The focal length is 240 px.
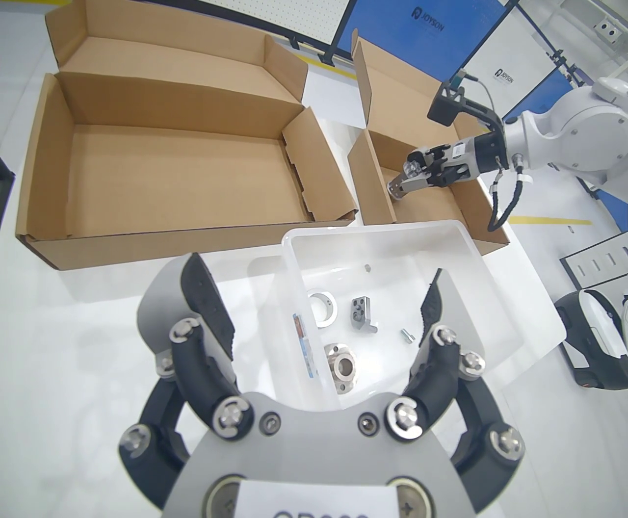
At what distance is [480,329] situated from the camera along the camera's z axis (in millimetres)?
339

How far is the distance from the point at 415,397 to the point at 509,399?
62.91 inches

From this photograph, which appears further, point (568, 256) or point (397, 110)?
point (568, 256)

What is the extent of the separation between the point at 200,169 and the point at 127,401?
0.29m

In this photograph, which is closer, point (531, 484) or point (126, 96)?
point (126, 96)

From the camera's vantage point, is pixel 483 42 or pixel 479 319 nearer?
pixel 479 319

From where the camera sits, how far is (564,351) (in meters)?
1.54

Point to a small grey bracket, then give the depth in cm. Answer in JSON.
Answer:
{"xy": [361, 313], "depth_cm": 31.0}

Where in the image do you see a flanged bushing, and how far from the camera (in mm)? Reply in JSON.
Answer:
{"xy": [343, 369], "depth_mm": 275}

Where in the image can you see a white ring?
(322, 307)

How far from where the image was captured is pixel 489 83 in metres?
2.58

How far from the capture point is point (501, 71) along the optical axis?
2.46 metres

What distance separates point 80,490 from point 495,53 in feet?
12.59

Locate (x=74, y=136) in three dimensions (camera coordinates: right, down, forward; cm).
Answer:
(-30.1, -15.8, 27.3)

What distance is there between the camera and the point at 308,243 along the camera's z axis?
9.91 inches

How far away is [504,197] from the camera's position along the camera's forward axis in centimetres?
226.0

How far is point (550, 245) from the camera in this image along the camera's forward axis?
7.427 ft

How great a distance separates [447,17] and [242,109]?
2.73 metres

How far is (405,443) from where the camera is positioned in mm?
54

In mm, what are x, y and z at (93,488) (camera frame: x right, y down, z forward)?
(-176, 183, 163)
